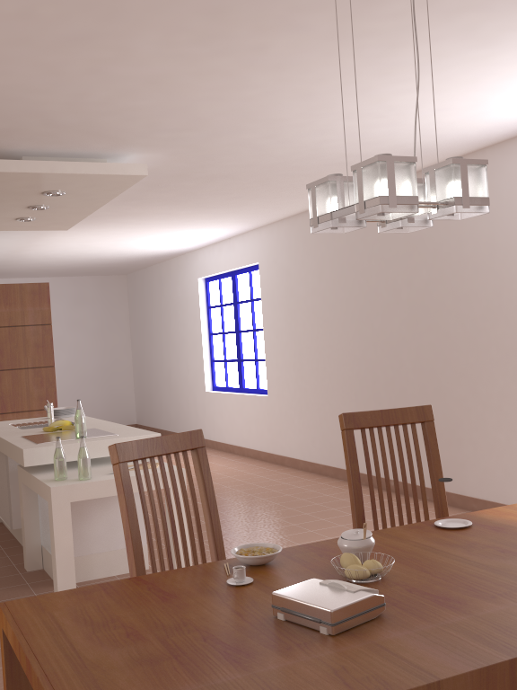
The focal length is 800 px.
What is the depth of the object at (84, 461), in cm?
423.6
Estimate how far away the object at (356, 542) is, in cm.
204.7
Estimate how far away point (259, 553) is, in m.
2.078
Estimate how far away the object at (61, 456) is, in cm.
428.2
